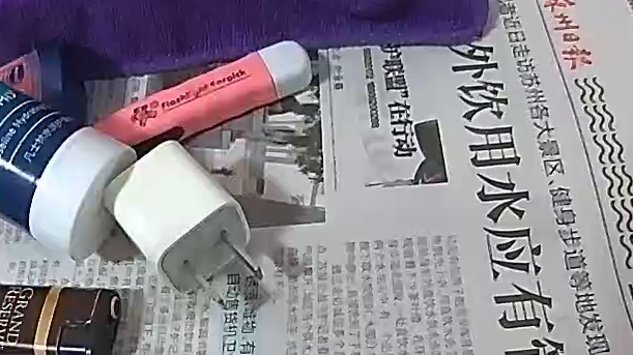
Moving the dark gold-banded lighter away from the photo's centre by pushing: which side is the pusher on, left or right? right
Would the dark gold-banded lighter be cut away before the middle if you cropped the photo bit by bit from its right side? no
Which side of the white-and-blue bottle at (8, 155), left or right from the camera's view, can a gripper come in from sideways with no risk of bumping the white plug? left
Does the white plug sit sideways between the white-and-blue bottle at (8, 155) and the image's right edge? yes
